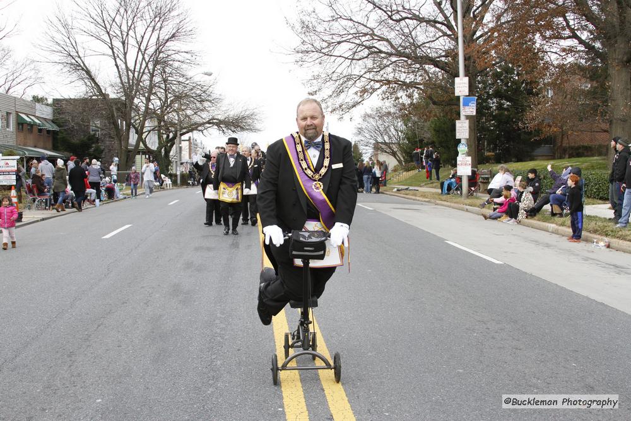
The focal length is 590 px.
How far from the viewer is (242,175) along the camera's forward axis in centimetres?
1196

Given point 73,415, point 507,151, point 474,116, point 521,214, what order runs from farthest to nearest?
point 507,151
point 474,116
point 521,214
point 73,415

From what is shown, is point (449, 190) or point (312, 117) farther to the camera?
point (449, 190)

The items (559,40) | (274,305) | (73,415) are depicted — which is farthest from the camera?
(559,40)

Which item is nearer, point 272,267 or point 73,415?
point 73,415

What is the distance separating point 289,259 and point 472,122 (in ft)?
80.3

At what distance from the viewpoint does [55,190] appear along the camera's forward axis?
19.6 metres

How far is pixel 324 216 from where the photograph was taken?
13.5 feet

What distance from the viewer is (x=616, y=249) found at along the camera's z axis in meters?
11.3

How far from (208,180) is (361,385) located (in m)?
9.41

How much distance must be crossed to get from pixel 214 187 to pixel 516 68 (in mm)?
26394

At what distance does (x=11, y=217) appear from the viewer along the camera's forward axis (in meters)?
11.1

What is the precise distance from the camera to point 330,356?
4.69 m

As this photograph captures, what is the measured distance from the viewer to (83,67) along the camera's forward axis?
147ft

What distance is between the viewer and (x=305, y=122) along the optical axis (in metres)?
4.10

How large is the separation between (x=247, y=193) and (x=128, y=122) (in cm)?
3718

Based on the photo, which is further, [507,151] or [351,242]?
[507,151]

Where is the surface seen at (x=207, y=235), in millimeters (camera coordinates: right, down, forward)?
(-2229, 520, 12062)

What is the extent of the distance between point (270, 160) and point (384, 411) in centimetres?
184

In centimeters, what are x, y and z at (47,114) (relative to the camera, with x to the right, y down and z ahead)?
(-2257, -808, 4934)

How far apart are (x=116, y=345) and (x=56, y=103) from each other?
5279cm

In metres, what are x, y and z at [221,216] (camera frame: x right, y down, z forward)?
(-2.31, 0.14, 14.44)

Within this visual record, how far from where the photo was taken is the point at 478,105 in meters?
36.9
